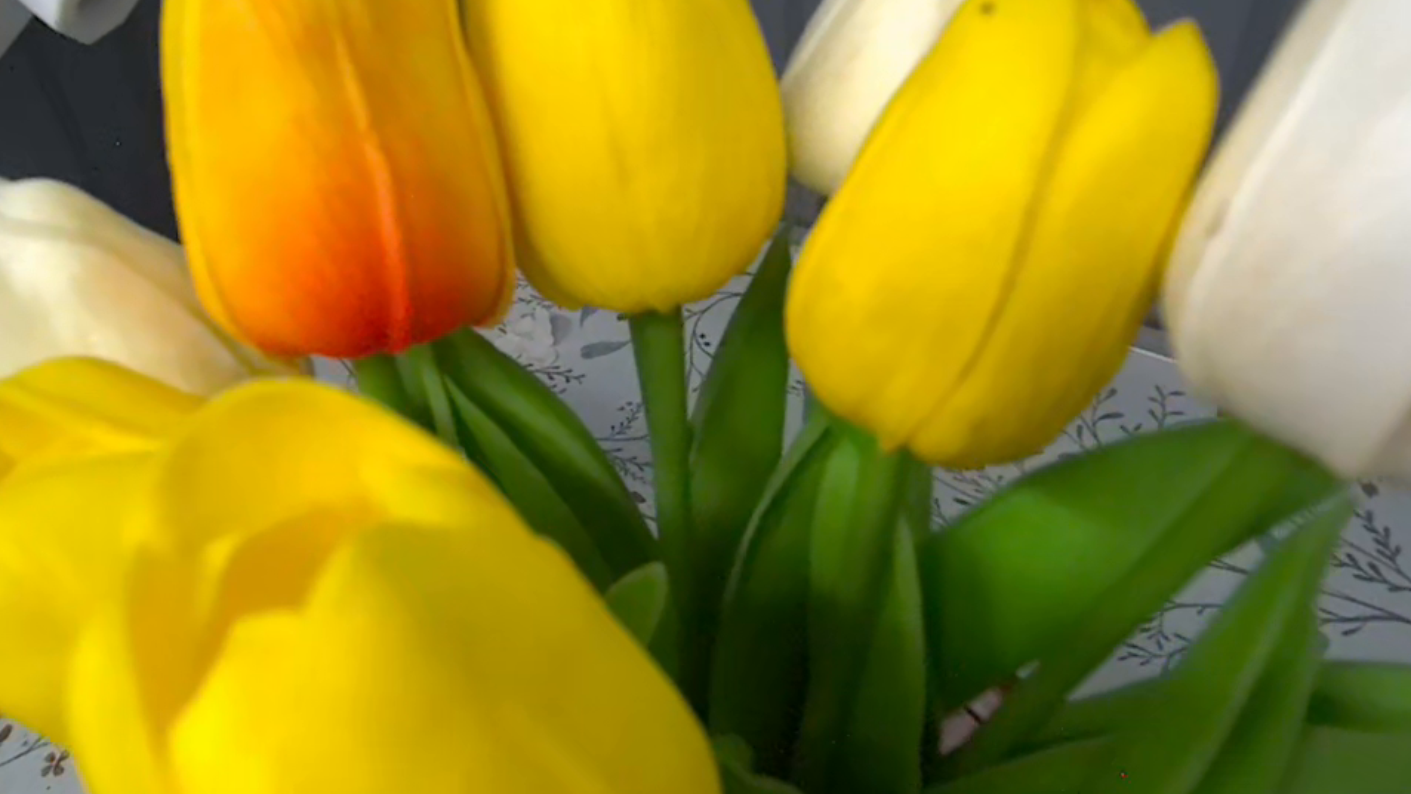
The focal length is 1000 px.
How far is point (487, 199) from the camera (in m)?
0.104
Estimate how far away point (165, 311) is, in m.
0.109
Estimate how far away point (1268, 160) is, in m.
0.076
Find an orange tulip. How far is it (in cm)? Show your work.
Pixel: (332, 129)
Opposite edges: (166, 118), (471, 67)
Size in the image = sqrt((471 - 166)**2 + (118 - 67)**2) = 309 px
True size ~ 2.9 cm
Distance from the camera = focal length * true size / size in the image = 1000 * 2.9 / 309 = 9.4 cm
